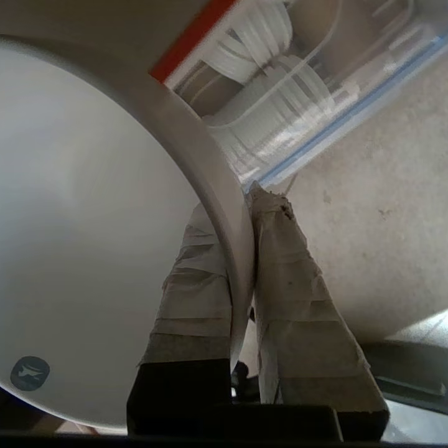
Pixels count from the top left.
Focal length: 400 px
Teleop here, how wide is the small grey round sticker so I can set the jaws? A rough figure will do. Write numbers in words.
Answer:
One centimetre
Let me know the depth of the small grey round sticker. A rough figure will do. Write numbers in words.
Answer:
Thirteen centimetres
